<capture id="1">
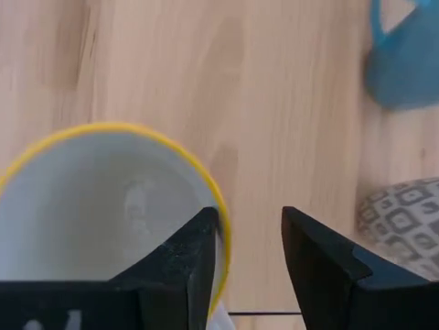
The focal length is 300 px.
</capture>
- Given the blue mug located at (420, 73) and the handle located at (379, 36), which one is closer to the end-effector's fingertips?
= blue mug
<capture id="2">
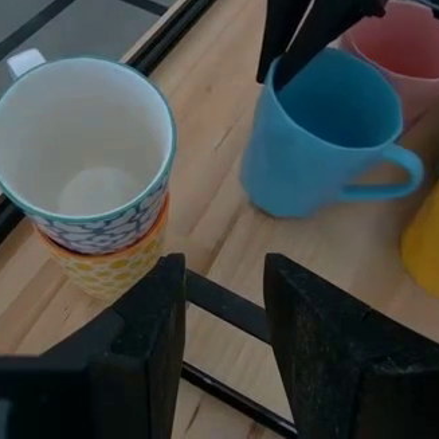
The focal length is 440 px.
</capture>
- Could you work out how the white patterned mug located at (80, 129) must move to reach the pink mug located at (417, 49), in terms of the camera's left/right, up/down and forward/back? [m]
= 0.231 to the right, 0.076 up, 0.089 forward
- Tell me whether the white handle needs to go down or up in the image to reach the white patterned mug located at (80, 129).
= down
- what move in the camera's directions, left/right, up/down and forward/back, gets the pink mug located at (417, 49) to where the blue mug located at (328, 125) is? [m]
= 0.072 to the left, 0.060 down, 0.011 back
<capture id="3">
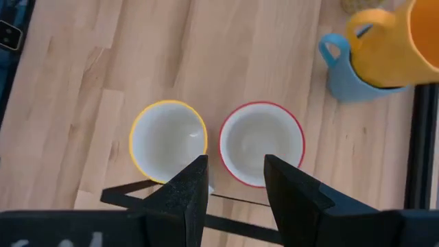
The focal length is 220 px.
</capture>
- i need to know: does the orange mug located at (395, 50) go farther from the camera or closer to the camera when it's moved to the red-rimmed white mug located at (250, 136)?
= farther
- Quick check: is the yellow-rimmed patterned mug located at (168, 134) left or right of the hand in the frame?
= left
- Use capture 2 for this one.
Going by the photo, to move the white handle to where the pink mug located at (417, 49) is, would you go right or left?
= right
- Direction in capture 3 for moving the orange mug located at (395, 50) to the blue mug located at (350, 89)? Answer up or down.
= down
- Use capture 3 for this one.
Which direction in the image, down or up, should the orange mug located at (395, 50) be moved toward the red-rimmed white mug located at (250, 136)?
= down
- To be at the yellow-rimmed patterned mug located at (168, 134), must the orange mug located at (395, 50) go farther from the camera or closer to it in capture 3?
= farther
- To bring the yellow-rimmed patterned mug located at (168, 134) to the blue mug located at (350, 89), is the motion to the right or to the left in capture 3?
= right
